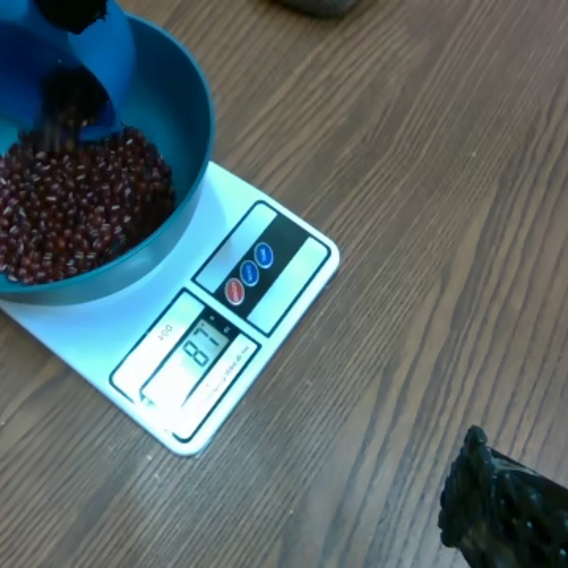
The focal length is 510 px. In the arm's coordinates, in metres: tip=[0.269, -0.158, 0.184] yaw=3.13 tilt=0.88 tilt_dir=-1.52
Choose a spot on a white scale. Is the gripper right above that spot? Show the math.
White scale: at (172, 341)
Going straight down, the gripper lands at: (235, 497)
Error right in the image ≈ -0.034 m
Error up in the image ≈ 0.080 m
Image right, in the arm's axes = (cos(yaw), sin(yaw)) = (cos(3.13), sin(3.13)) = (-1.000, 0.012)
Image up, in the arm's axes = (-sin(yaw), cos(yaw)) = (-0.012, -1.000)
Move = error right × image right + error up × image up = -0.034 × (-1.000, 0.012) + 0.080 × (-0.012, -1.000) = (0.033, -0.080) m
Target = tip + move = (0.269, -0.158) + (0.033, -0.080) = (0.302, -0.238) m
Length of the move = √(0.033² + (-0.080)²) = 0.087 m
Lined up (within 0.02 m)? 0.087 ≥ 0.02, so no
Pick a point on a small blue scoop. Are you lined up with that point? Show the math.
Small blue scoop: at (5, 46)
Going straight down, the gripper lands at: (235, 497)
Error right in the image ≈ -0.115 m
Error up in the image ≈ 0.212 m
Image right, in the arm's axes = (cos(yaw), sin(yaw)) = (cos(3.13), sin(3.13)) = (-1.000, 0.012)
Image up, in the arm's axes = (-sin(yaw), cos(yaw)) = (-0.012, -1.000)
Move = error right × image right + error up × image up = -0.115 × (-1.000, 0.012) + 0.212 × (-0.012, -1.000) = (0.112, -0.213) m
Target = tip + move = (0.269, -0.158) + (0.112, -0.213) = (0.381, -0.371) m
Length of the move = √(0.112² + (-0.213)²) = 0.241 m
Lined up (within 0.02 m)? 0.241 ≥ 0.02, so no
